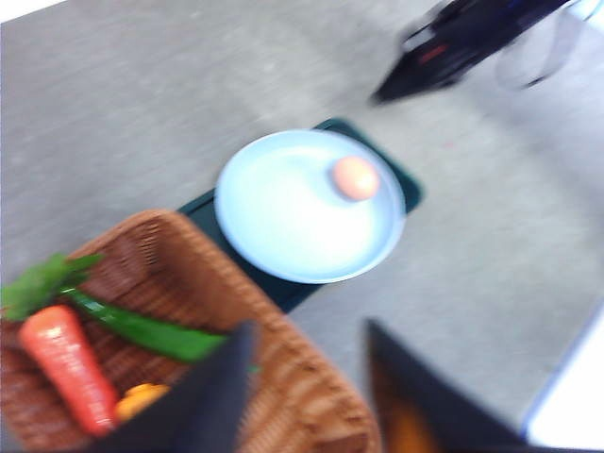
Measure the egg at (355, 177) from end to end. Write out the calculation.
Actual span ~ 5.9 cm
Edges: (338, 160), (373, 195)
Span in pixels = sqrt((373 - 338)**2 + (195 - 160)**2) = 49 px
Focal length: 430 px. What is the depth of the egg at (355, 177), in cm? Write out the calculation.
Distance from the camera = focal length * actual span / span in pixels = 430 * 5.9 / 49 = 51.8 cm
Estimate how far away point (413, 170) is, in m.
0.554
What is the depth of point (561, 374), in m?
0.437
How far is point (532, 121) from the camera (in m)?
0.631
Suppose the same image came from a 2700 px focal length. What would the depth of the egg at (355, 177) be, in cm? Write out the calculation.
Distance from the camera = focal length * actual span / span in pixels = 2700 * 5.9 / 49 = 325.1 cm
